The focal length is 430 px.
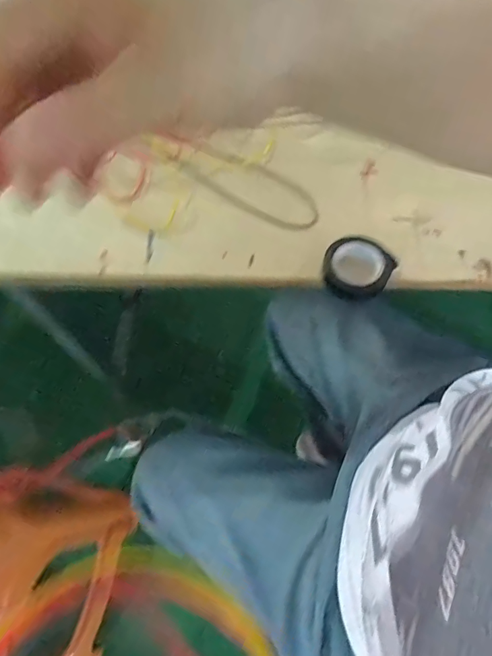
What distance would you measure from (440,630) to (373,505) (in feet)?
0.545

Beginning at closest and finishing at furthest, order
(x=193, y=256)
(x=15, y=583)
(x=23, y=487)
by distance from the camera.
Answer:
(x=193, y=256)
(x=15, y=583)
(x=23, y=487)

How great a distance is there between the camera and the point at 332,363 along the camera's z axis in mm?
543

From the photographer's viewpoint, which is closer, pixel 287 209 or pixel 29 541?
pixel 287 209

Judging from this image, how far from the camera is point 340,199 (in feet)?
1.395

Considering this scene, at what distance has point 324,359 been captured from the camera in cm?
55.3

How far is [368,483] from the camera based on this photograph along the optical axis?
15.02 inches

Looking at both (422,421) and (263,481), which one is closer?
(422,421)

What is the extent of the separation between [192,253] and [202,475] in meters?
0.250

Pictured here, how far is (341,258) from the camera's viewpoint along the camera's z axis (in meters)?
0.389

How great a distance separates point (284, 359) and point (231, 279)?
0.260 meters

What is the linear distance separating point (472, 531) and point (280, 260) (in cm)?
28.6

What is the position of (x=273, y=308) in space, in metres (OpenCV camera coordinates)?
(0.041, -0.028, 0.623)

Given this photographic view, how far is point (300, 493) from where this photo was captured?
46.7 centimetres

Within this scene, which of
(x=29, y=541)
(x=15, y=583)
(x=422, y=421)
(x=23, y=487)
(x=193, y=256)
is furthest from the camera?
(x=23, y=487)

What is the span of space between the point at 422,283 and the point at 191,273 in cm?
21.9

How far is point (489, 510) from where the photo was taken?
0.564 ft

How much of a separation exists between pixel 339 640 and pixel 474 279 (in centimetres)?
35.3

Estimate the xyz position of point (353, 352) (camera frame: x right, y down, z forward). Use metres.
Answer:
(0.133, 0.031, 0.530)

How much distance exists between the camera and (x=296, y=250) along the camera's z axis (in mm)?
418

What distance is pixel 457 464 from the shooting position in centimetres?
19.9

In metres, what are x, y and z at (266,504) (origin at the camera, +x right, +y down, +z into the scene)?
(0.022, 0.192, 0.463)

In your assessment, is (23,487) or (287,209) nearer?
(287,209)
